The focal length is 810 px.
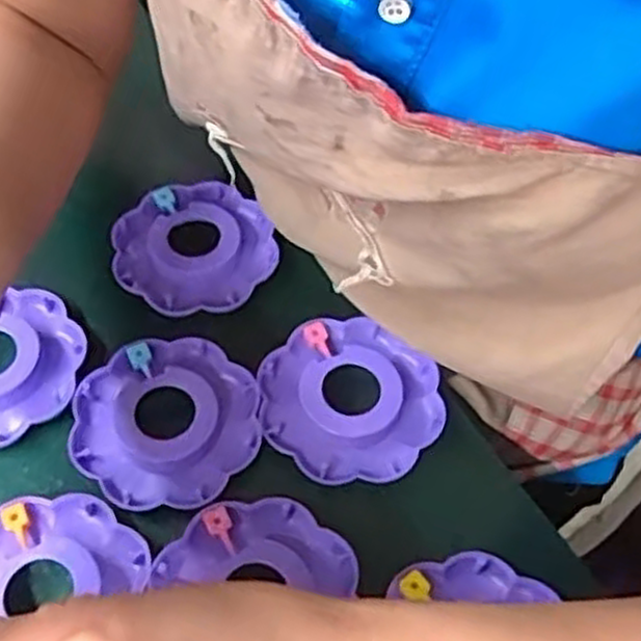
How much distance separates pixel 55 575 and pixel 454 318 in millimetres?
201

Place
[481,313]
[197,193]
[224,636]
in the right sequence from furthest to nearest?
[197,193] → [481,313] → [224,636]

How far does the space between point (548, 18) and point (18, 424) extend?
0.28 m

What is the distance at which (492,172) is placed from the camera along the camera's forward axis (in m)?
0.24

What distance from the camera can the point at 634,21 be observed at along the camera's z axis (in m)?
0.21

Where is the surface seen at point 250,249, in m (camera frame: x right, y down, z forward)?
(-0.038, -0.038, 0.437)

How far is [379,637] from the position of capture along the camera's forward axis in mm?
242

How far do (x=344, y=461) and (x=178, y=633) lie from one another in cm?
16.1

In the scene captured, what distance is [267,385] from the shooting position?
0.39 meters

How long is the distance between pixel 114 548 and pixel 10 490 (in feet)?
0.19

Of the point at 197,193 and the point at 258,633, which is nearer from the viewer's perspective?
the point at 258,633

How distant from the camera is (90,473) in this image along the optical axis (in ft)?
1.18

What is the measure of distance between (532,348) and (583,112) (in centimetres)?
11.7

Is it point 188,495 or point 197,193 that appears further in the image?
point 197,193

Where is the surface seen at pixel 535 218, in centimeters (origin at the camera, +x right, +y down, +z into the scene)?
(6.4, -3.0, 24.4)

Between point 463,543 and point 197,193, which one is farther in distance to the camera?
point 197,193

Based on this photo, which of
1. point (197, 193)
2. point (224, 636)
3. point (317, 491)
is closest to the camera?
point (224, 636)

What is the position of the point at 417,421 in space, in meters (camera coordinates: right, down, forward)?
(0.045, 0.047, 0.381)

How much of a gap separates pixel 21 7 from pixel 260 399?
204mm

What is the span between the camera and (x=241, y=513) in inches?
13.88

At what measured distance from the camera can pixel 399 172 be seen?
26.0cm

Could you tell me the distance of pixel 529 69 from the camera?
23.1cm

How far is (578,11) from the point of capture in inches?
8.60
